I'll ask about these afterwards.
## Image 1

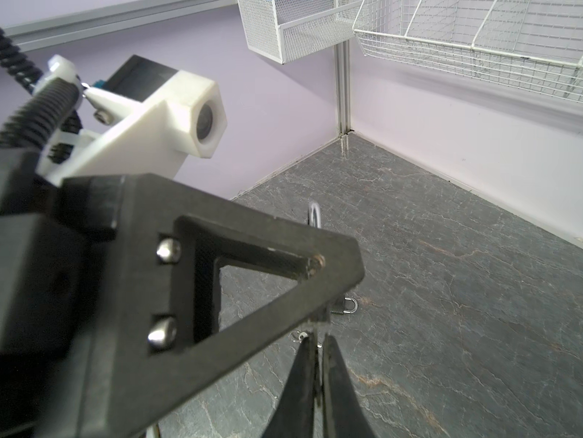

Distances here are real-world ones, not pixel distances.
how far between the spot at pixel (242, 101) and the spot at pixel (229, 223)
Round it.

60cm

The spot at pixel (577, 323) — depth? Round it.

33cm

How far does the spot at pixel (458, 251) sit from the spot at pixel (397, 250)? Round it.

11cm

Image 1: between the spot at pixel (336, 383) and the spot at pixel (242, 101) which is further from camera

the spot at pixel (242, 101)

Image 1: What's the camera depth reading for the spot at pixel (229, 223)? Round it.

8cm

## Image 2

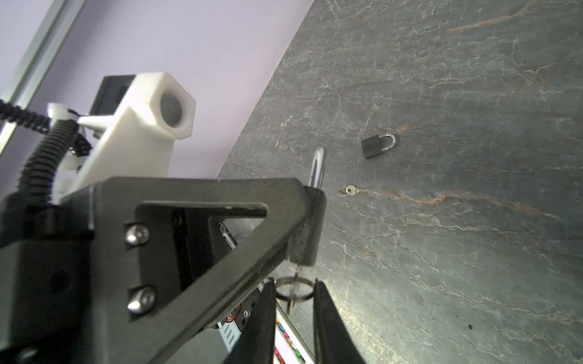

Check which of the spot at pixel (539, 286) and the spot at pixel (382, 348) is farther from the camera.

the spot at pixel (382, 348)

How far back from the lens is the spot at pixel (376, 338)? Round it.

27cm

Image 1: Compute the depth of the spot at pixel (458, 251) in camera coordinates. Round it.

44cm

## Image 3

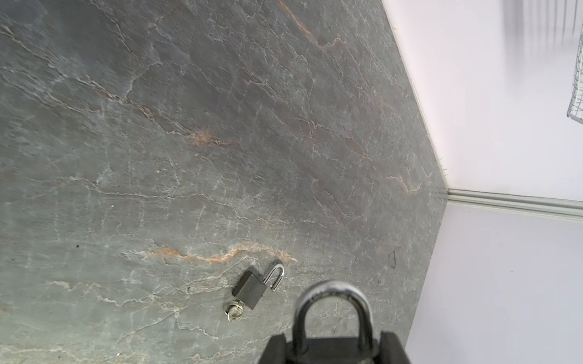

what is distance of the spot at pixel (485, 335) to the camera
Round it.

59cm

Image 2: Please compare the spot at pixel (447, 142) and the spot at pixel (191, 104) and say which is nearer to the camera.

the spot at pixel (191, 104)

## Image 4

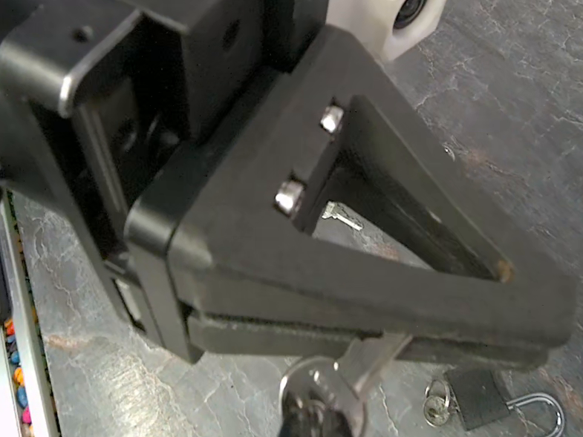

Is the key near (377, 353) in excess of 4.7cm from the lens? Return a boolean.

true

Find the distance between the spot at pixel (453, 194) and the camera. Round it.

11cm

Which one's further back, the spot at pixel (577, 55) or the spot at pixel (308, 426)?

the spot at pixel (577, 55)

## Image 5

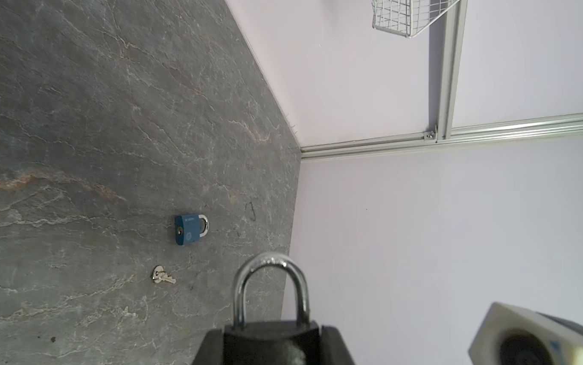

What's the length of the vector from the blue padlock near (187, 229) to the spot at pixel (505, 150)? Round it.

79cm

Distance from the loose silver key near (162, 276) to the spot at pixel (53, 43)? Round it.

26cm

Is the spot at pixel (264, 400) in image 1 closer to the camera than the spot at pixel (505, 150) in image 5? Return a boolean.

true

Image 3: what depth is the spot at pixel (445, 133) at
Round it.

65cm

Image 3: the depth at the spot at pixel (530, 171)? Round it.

61cm

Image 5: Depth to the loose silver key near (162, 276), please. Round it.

35cm

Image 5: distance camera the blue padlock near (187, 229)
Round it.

38cm

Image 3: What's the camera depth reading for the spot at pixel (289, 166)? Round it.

34cm

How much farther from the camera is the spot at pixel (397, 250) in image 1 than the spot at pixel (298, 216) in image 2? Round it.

40cm

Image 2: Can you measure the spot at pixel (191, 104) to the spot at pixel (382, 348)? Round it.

33cm

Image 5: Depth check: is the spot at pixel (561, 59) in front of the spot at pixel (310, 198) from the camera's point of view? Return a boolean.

true

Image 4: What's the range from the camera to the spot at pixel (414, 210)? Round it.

12cm

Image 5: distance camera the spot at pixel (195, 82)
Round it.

44cm

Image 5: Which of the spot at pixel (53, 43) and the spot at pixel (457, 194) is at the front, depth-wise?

the spot at pixel (53, 43)

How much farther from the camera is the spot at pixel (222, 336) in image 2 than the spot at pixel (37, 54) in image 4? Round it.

35cm

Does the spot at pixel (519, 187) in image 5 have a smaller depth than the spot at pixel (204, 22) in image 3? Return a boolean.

false

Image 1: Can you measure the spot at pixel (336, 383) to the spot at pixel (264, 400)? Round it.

36cm

